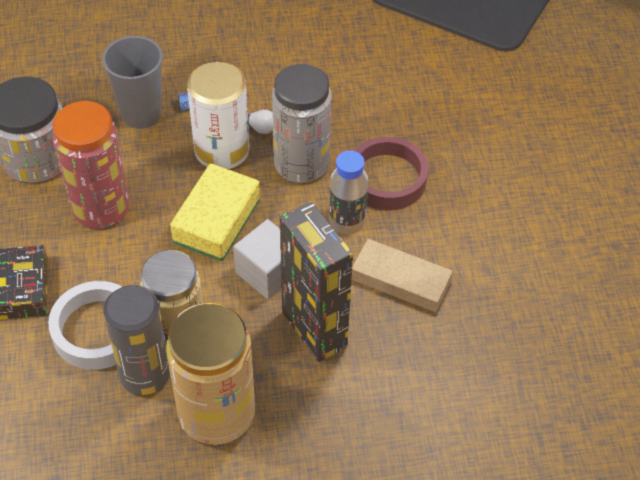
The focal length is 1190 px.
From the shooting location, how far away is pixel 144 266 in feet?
3.936

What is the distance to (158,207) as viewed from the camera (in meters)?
1.389

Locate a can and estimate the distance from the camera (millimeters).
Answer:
[137, 339], 1150 millimeters

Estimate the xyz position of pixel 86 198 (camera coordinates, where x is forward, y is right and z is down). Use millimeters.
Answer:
(1318, -258, -46)

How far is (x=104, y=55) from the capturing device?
1.396m

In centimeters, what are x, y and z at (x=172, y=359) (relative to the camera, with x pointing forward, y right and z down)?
(111.3, -13.8, 11.2)

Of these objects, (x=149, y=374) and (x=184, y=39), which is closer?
(x=149, y=374)

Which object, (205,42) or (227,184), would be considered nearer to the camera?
(227,184)

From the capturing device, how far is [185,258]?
47.49 inches

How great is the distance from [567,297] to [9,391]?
61.0 centimetres

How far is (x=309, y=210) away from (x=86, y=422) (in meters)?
0.319

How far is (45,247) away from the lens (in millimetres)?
1353

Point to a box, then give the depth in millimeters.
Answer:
(401, 275), 1310 millimeters

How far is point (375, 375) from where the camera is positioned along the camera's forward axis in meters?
1.260

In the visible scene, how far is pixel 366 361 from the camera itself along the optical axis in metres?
1.270

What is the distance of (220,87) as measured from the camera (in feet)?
4.382

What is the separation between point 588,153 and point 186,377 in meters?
0.609

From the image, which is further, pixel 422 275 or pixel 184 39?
pixel 184 39

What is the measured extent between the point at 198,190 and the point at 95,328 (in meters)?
0.196
